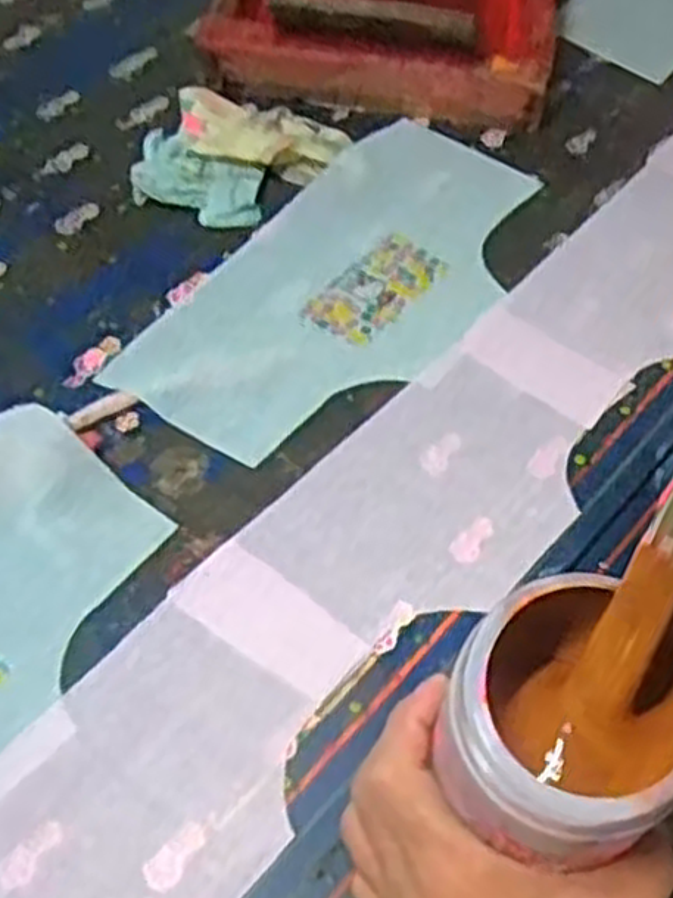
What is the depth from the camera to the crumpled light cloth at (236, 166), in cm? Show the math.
Edges: (132, 191), (350, 139)
Actual size across the view ≈ 15.3 cm
Size in pixels = sqrt((350 - 132)^2 + (191 - 139)^2) = 224 px
Focal length ≈ 1030 px
Distance from the camera = focal length * actual size / size in pixels = 1030 * 15.3 / 224 = 70.4 cm
